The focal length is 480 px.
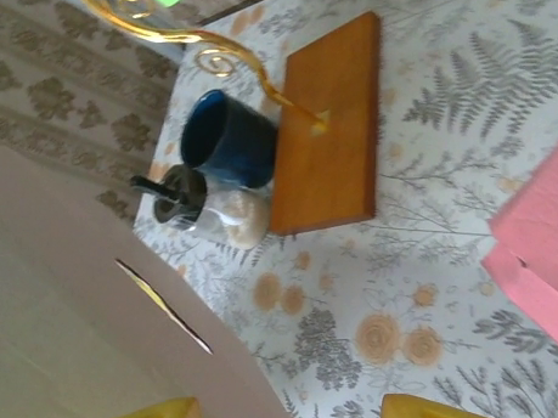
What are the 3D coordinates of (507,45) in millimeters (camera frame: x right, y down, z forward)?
(179, -127, 373)

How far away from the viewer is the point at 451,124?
1.277ft

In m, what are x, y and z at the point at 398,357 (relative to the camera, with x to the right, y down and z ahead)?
(0.093, 0.116, 0.362)

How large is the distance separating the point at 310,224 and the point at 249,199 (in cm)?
9.0

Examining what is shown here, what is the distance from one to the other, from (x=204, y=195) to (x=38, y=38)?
0.474m

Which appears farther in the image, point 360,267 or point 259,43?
point 259,43

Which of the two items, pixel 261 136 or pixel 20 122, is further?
pixel 20 122

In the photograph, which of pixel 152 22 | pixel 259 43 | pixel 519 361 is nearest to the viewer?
pixel 519 361

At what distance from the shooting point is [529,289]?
29.4 cm

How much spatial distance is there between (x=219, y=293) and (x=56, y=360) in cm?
45.5

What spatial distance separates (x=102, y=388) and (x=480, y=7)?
41.9 centimetres

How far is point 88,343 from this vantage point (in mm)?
106

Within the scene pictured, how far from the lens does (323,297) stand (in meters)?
0.435

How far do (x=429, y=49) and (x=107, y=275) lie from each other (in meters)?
0.383

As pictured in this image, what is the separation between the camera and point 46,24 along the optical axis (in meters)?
0.747

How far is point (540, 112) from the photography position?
0.338m

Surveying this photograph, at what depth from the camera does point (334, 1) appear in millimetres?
551

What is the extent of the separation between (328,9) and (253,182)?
8.61 inches

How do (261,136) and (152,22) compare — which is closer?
(261,136)

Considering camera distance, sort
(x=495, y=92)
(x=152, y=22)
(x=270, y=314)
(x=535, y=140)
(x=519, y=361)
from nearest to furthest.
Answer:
(x=519, y=361), (x=535, y=140), (x=495, y=92), (x=270, y=314), (x=152, y=22)

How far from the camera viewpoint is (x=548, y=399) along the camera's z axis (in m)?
0.280

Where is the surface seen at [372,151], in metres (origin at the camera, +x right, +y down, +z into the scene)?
(0.085, -0.052, 0.433)

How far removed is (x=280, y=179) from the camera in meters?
0.501
